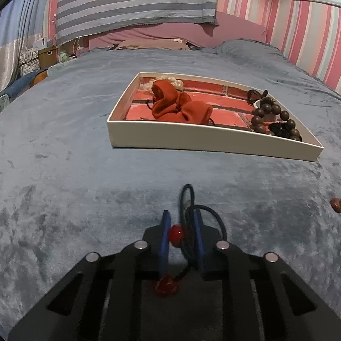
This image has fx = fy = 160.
The distance from the cream tray at (x=206, y=141) to the orange scrunchie at (x=178, y=105) is 5.9 cm.
Along the camera's viewing axis, the cream tray at (x=206, y=141) is 17.5 cm out.
The distance from the camera to point (x=122, y=66) exceeds that to the orange scrunchie at (x=178, y=105) by 33.9 cm.
For point (x=124, y=176) versus point (x=276, y=49), the deeper object is point (x=276, y=49).
The depth of point (x=215, y=61) exceeds that of point (x=89, y=208) by 64.7 cm.
Point (x=179, y=58) has a depth from the camera of 70.0 cm.
